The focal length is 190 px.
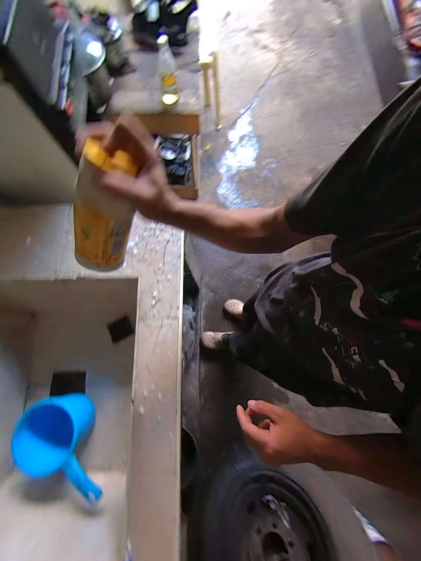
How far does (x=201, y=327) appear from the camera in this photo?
1.245 m

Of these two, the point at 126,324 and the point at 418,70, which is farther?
the point at 418,70

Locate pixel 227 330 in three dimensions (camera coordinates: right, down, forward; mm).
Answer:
(111, 336, 1255)

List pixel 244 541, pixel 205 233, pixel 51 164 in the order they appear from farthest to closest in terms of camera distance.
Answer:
pixel 244 541
pixel 51 164
pixel 205 233

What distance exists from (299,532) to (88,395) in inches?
44.13

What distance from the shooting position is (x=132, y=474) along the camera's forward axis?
371 mm

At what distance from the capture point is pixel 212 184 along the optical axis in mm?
1567

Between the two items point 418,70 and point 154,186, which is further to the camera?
point 418,70

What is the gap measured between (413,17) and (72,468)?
6.968 ft

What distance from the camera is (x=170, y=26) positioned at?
2.973 ft

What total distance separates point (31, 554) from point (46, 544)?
0.026 m

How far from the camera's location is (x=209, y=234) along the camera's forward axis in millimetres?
305

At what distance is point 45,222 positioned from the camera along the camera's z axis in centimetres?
50.3

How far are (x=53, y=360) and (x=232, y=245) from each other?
2.241 ft

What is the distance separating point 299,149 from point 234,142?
1.972 ft

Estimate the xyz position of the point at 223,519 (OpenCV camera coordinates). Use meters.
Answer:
(0.057, 1.040, 0.814)

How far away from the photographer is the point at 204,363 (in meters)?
1.169

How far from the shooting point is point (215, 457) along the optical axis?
976 millimetres

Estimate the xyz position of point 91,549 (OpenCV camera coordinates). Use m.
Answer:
(-0.260, 0.587, 0.408)

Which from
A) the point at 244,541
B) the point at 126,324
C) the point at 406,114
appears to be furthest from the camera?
the point at 244,541

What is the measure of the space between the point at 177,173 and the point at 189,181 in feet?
0.509

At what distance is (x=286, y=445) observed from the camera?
0.867 feet

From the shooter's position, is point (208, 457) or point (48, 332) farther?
point (208, 457)
